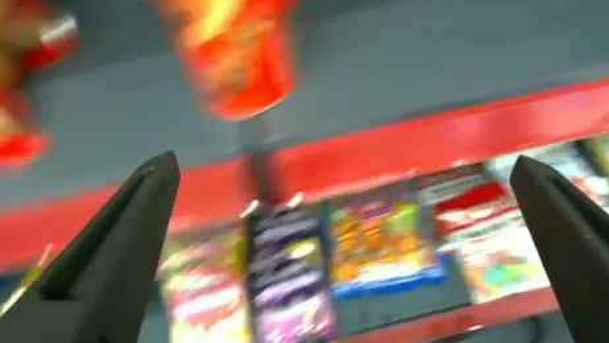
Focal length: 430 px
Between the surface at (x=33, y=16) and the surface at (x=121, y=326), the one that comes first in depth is the surface at (x=121, y=326).
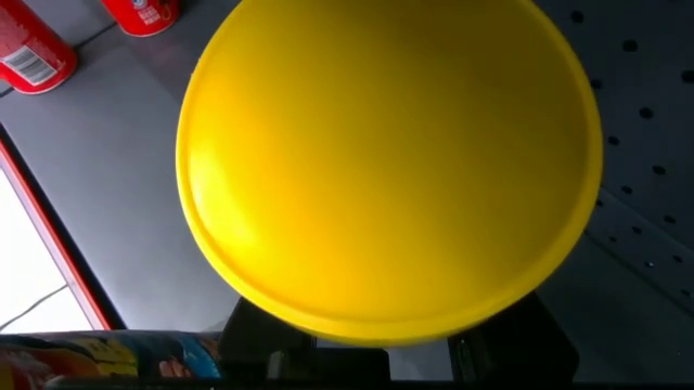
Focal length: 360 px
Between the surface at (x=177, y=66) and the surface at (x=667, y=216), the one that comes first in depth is the surface at (x=667, y=216).
